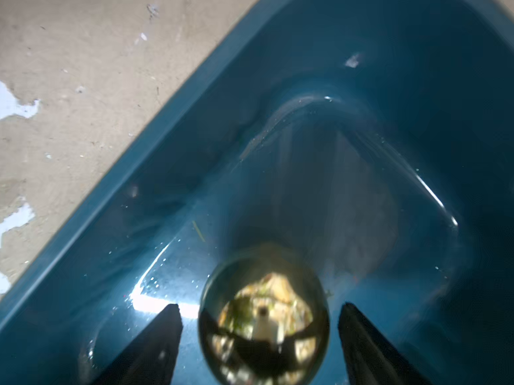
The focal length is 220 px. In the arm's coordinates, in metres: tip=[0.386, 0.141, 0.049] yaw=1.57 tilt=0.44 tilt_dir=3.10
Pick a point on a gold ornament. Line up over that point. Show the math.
Gold ornament: pixel (264, 319)
Where the gripper would land: (260, 318)
Gap right in the image ≈ 0.002 m
Gap up in the image ≈ 0.006 m
Image right, in the arm's axes = (cos(yaw), sin(yaw)) = (cos(1.57), sin(1.57)) = (0.001, 1.000)
Image up, in the arm's axes = (-sin(yaw), cos(yaw)) = (-1.000, 0.001)
Move = gap right * image right + gap up * image up = 0.002 * (0.001, 1.000) + 0.006 * (-1.000, 0.001) = (-0.006, 0.002) m
New position = tip + move = (0.386, 0.141) + (-0.006, 0.002) = (0.380, 0.143) m
Length of the move = sqrt((-0.006)^2 + 0.002^2) = 0.006 m
Lined up before the move (within 0.02 m)? 0.006 < 0.02, so yes
